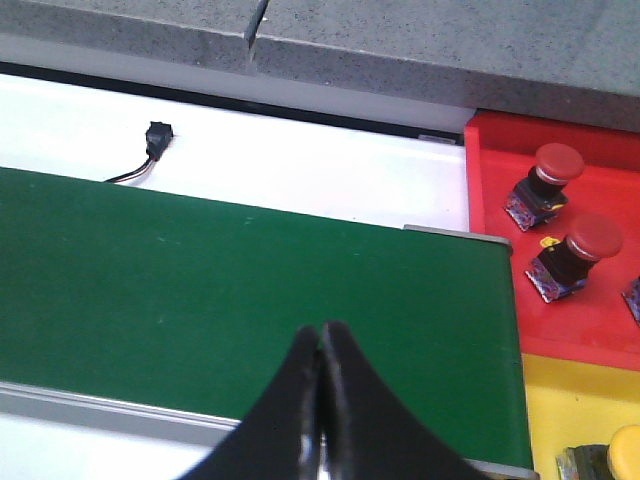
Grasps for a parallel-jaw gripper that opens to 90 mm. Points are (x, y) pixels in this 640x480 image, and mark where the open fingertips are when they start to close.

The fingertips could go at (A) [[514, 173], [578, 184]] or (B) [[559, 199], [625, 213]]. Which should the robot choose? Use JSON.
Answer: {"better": "A", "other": "finger_hits_object"}

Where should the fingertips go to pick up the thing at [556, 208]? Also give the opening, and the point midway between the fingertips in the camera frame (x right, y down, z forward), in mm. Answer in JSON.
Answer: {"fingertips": [[512, 167], [579, 201]], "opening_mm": 59, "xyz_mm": [191, -38, 415]}

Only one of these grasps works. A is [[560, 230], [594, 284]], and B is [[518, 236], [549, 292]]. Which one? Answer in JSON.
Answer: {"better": "A", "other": "misses"}

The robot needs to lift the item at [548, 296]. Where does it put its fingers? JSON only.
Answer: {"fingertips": [[544, 231], [615, 279]]}

